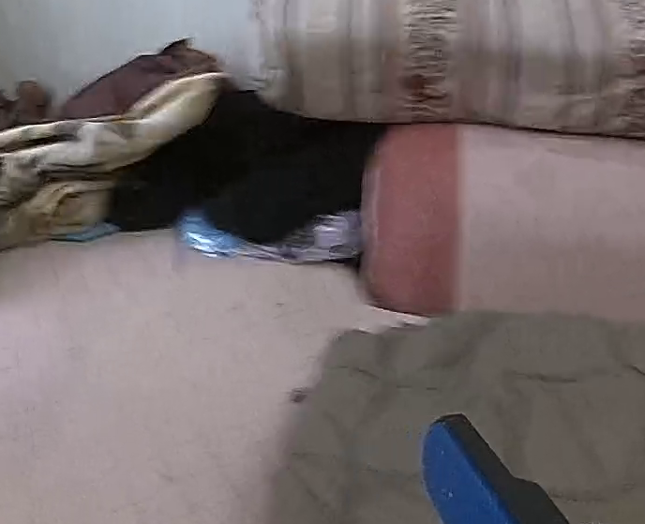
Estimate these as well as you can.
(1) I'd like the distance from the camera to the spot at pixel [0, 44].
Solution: Around 0.917 m.
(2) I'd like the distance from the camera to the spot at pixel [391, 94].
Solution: Around 0.688 m.
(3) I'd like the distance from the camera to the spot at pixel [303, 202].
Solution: Around 0.738 m.
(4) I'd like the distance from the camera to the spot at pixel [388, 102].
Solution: Around 0.699 m.
